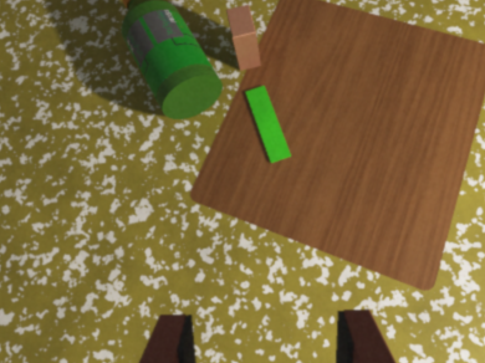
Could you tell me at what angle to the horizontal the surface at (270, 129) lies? 0 degrees
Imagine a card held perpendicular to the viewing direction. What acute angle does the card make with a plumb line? 72 degrees
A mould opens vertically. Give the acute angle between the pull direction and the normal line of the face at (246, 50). 90 degrees
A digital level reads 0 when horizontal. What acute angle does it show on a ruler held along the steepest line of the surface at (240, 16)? 0 degrees
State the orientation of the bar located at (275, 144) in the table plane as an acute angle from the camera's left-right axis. 73 degrees
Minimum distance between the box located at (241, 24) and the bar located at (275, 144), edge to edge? 3 cm
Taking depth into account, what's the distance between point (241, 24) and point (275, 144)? 13 cm
